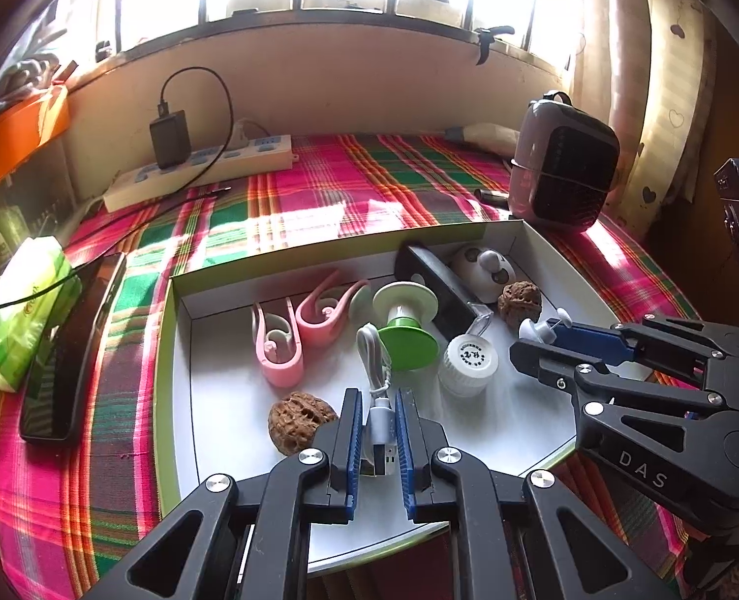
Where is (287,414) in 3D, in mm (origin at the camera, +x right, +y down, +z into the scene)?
(-31, 43, 106)

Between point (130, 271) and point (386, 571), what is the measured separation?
0.871 ft

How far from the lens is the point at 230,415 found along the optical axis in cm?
12.5

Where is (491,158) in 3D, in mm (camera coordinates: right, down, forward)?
(192, -229, 420)

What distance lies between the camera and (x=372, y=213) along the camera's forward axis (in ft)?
0.838

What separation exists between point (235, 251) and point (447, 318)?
0.157 metres

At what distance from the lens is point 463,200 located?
286 millimetres

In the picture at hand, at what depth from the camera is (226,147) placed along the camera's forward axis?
284 mm

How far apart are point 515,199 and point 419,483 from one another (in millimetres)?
274

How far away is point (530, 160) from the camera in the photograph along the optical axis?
0.226 metres

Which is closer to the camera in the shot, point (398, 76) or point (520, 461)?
point (520, 461)

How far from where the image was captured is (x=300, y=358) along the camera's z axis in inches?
5.18

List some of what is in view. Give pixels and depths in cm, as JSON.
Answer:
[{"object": "box", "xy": [181, 379], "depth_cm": 12.2}]

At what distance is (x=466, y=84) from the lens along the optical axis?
0.409 m

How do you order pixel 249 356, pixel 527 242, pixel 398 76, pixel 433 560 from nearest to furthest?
pixel 433 560
pixel 249 356
pixel 527 242
pixel 398 76

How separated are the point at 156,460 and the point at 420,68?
0.546m

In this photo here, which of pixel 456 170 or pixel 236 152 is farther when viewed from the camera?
pixel 456 170

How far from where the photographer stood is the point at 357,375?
146 millimetres
